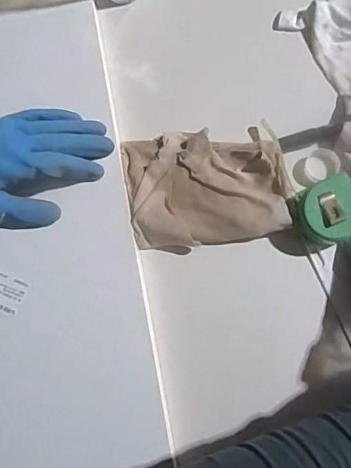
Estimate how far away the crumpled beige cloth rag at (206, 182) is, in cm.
47.9
